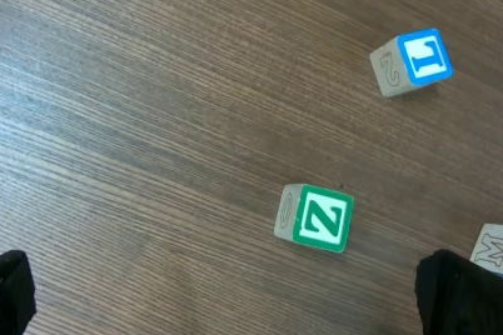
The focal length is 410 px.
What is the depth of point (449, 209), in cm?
26.0
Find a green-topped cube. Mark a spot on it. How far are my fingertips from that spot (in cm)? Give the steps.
Where the fingertips would meet: pixel (228, 271), depth ≈ 9.5 cm
Green-topped cube: pixel (313, 219), depth ≈ 20.9 cm
Forward = object depth − fingertip depth = 20.9 − 9.5 = 11.4 cm
Right of the fingertips ≈ 4.2 cm
Down from the fingertips ≈ 1.3 cm
Straight-line distance = √(forward² + right² + down²) = √(11.4² + 4.2² + 1.3²) = 12.2 cm
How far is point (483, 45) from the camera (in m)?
0.288
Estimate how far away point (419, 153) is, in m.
0.263
